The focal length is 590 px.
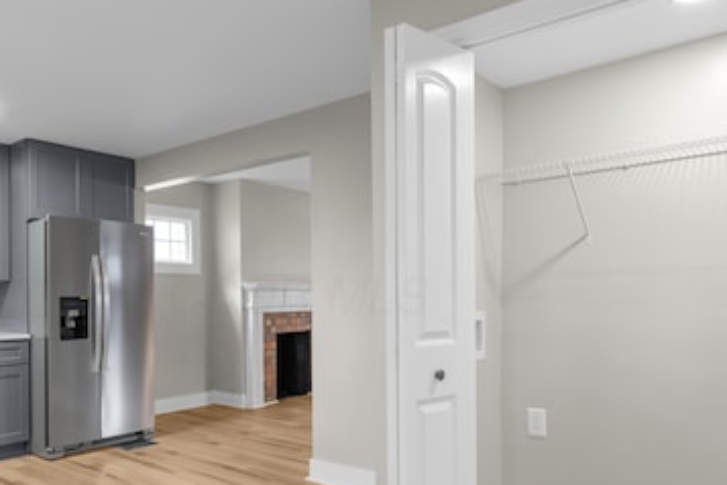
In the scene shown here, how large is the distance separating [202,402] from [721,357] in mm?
4820

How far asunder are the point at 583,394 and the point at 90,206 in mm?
3895

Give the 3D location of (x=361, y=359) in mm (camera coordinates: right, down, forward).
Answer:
(-29, 735, 3620)

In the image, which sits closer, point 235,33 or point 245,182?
point 235,33

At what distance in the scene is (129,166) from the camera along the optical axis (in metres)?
5.04

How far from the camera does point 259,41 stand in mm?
2882

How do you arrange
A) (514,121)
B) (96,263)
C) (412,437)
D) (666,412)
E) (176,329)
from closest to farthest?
(412,437), (666,412), (514,121), (96,263), (176,329)

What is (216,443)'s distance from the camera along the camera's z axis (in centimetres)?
448

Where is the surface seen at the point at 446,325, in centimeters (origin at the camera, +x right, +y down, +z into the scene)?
(28, 29, 208)

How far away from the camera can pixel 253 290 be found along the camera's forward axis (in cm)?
605

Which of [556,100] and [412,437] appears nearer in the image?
[412,437]

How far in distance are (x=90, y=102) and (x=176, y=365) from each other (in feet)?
10.1

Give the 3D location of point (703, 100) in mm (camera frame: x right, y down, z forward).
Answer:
(1406, -579, 2721)

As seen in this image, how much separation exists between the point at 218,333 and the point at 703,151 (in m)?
4.71

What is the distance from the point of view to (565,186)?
3.01 meters

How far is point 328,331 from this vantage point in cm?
374

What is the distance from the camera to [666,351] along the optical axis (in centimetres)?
271

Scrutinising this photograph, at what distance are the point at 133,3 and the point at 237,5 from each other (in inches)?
16.9

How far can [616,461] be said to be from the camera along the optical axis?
9.05 ft

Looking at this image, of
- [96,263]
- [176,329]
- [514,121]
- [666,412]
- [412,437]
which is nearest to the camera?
[412,437]

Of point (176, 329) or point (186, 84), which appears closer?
point (186, 84)

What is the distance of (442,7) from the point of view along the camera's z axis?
7.41 ft

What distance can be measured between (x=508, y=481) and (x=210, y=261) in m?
4.20
